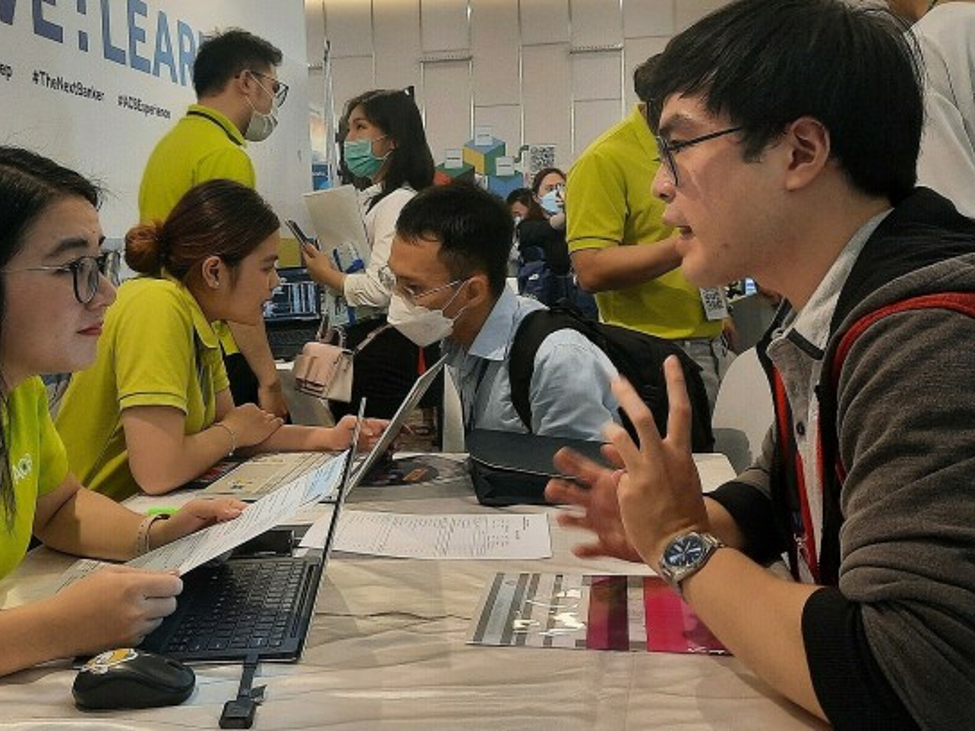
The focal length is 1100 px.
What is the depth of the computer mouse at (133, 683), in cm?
102.9
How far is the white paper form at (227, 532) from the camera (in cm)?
129.6
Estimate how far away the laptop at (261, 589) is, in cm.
128.3
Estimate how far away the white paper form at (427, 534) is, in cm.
164.2
